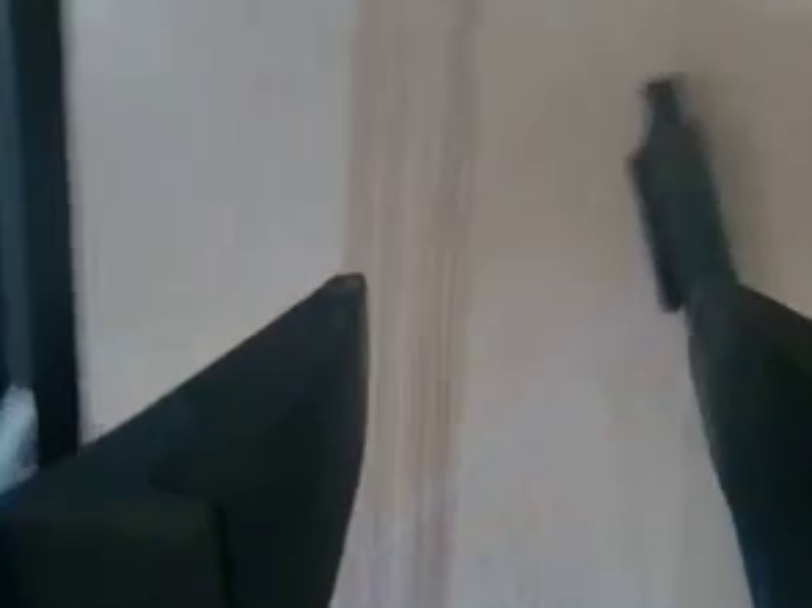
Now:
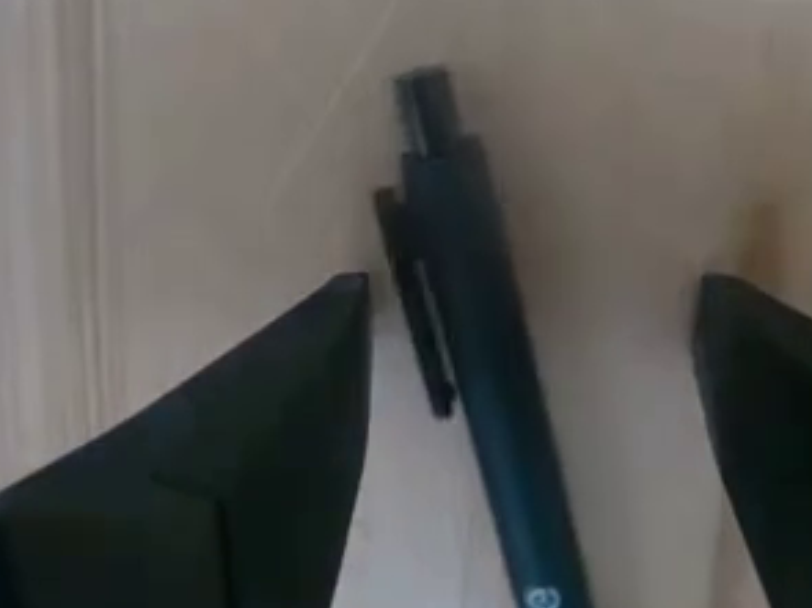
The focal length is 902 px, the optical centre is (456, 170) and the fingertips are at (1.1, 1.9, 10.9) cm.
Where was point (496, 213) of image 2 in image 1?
[716, 170]
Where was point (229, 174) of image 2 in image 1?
[545, 147]
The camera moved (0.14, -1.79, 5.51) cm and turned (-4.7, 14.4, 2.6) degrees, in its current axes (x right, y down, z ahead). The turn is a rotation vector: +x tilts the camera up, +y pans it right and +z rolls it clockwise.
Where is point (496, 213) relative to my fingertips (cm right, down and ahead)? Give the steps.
Same point in image 1: (716, 170)
Lens distortion: small
With the camera's turn undone = (716, 170) rotated by (4.7, -14.4, -2.6) degrees = (481, 91)
Parallax in y = 91 - 213 = -122 px
Pixels from centre = 91 - 170 = -79 px
Depth = (focal length * move down - pixels from centre * move ahead) / parallax = (902 * (-1.79) - (-79) * 5.51) / (-122) = (-1614.58 - (-435.29)) / (-122) = -1179.29 / (-122) = 9.7 cm
Right of the camera = (x - centre x) * depth / focal length = (496 - 456) * 9.7 / 902 = 0.4 cm
Down from the camera = (y - centre y) * depth / focal length = (213 - 170) * 9.7 / 902 = 0.5 cm
Offset = (right, down, depth) - fingertips = (0.4, 0.5, 9.7) - (1.1, 1.9, 10.9) = (-0.7, -1.4, -1.2) cm
Is that point where the fingertips would close? maybe
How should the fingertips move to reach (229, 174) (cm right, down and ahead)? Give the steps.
Same point in image 1: (545, 147)
Lens distortion: small
With the camera's turn undone = (545, 147) rotated by (4.7, -14.4, -2.6) degrees = (314, 73)
Parallax in y = 73 - 174 = -101 px
Pixels from centre = 73 - 170 = -97 px
Depth = (focal length * move down - pixels from centre * move ahead) / parallax = (902 * (-1.79) - (-97) * 5.51) / (-101) = (-1614.58 - (-534.47)) / (-101) = -1080.11 / (-101) = 10.7 cm
Right of the camera = (x - centre x) * depth / focal length = (229 - 456) * 10.7 / 902 = -2.7 cm
Down from the camera = (y - centre y) * depth / focal length = (174 - 170) * 10.7 / 902 = 0.0 cm
Offset = (right, down, depth) - fingertips = (-2.7, 0.0, 10.7) - (1.1, 1.9, 10.9) = (-3.8, -1.9, -0.2) cm
Is that point where the fingertips would close? maybe
